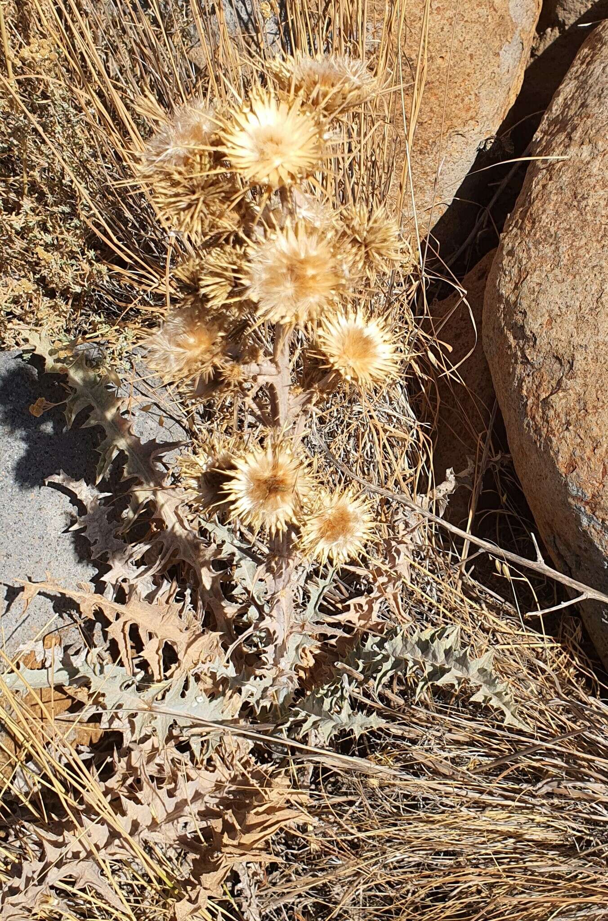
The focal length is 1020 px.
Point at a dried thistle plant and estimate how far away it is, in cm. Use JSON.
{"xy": [277, 329], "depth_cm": 51.0}
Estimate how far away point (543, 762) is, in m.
0.61
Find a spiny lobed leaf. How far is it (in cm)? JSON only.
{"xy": [408, 663], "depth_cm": 61.7}
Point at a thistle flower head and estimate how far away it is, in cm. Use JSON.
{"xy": [191, 176], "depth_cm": 44.9}
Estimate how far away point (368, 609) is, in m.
0.67
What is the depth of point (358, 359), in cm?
48.8
